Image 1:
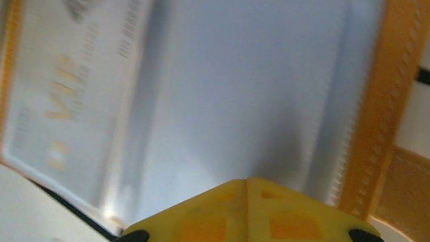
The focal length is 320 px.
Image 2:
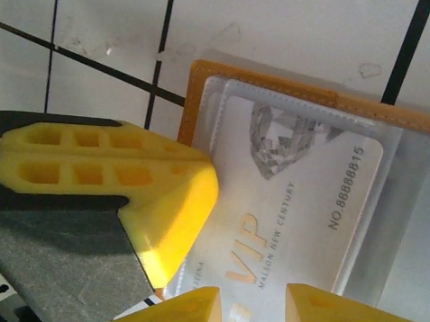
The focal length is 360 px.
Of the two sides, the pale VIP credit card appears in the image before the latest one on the left.
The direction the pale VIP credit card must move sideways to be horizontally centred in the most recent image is left.
